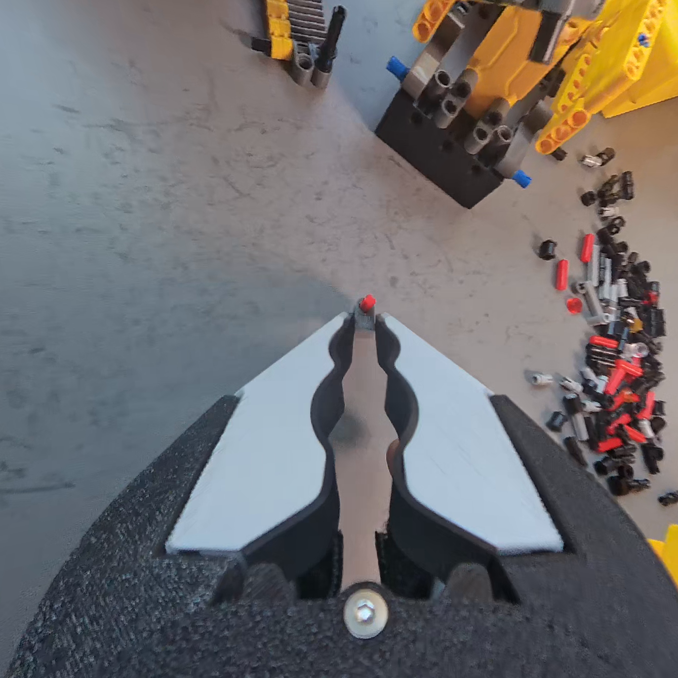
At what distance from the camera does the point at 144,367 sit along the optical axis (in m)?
0.138

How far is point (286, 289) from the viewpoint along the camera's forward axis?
157mm

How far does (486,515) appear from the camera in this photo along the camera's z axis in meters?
0.065

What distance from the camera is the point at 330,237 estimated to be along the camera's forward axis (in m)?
0.166

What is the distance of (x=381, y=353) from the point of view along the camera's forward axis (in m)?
0.129

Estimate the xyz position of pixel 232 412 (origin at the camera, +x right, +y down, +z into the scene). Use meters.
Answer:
(-0.023, 0.017, 0.091)

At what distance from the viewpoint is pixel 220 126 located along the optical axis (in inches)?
6.34

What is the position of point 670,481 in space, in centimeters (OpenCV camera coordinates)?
(18.3, 7.9, 20.1)

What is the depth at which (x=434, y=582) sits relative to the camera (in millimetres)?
141

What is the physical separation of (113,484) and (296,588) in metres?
0.070

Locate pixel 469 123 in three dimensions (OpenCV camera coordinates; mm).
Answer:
(55, -89, 165)

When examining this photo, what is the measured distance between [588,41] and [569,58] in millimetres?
18

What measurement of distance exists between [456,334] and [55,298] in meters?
0.149

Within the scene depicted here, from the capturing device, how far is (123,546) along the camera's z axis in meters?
0.065

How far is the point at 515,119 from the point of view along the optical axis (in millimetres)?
173

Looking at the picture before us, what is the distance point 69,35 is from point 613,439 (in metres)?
0.281
